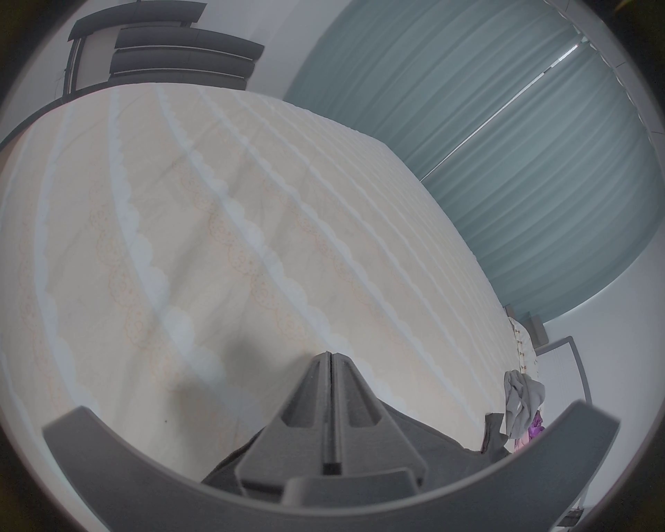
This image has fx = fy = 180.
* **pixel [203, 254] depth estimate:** 106 millimeters
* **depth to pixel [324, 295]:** 150 millimeters
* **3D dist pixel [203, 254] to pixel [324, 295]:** 98 millimeters
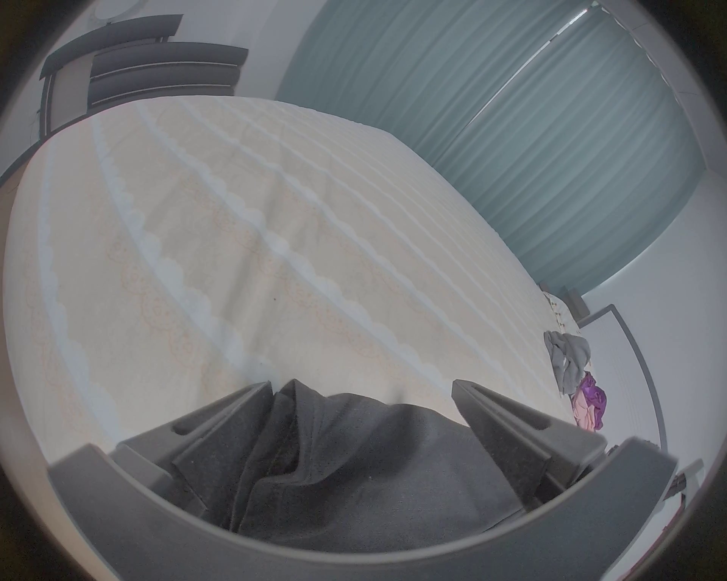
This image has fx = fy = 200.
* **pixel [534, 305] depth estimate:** 606 millimeters
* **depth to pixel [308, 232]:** 170 millimeters
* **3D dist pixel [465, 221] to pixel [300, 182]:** 554 millimeters
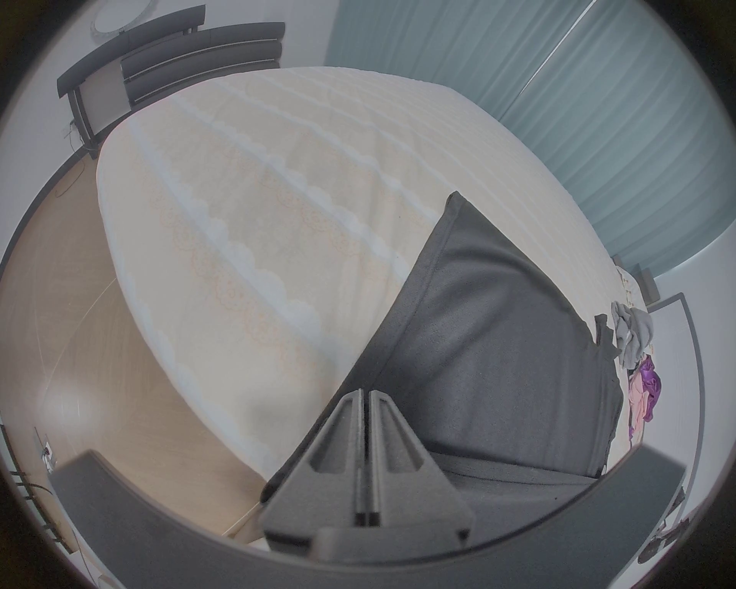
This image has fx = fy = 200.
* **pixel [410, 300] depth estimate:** 136 millimeters
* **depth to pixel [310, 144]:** 170 millimeters
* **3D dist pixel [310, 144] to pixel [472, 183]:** 222 millimeters
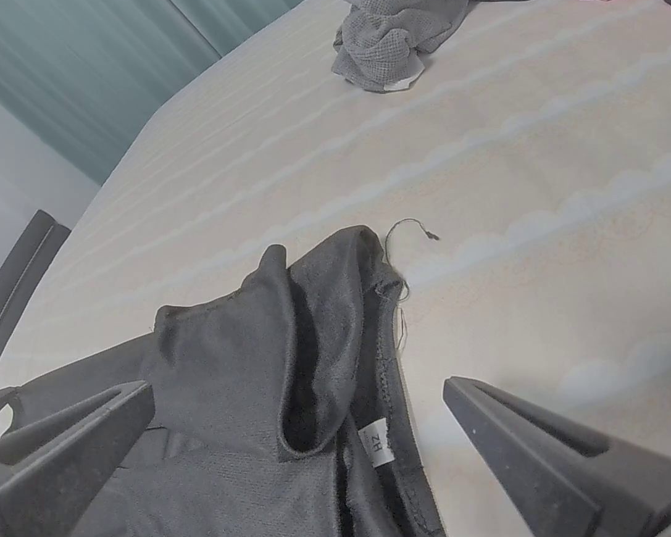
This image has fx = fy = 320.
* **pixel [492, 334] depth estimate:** 138 millimeters
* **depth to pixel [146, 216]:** 466 millimeters
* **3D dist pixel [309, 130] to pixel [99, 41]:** 1931 millimeters
